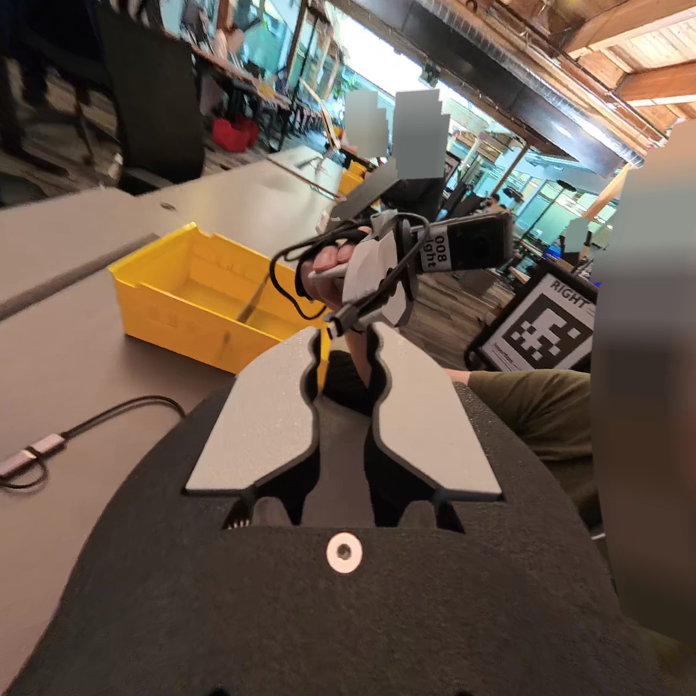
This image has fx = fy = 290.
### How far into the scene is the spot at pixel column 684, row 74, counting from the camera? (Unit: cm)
Approximately 360.5 centimeters.

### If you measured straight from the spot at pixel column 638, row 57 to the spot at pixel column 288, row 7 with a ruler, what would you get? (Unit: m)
About 5.355 meters apart.

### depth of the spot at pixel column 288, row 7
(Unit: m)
Close to 4.951 meters.

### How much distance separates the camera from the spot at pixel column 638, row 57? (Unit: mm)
Its depth is about 3921 millimeters.

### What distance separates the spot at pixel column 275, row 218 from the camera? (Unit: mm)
Depth: 1053 millimeters.

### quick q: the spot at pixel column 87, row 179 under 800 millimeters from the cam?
No

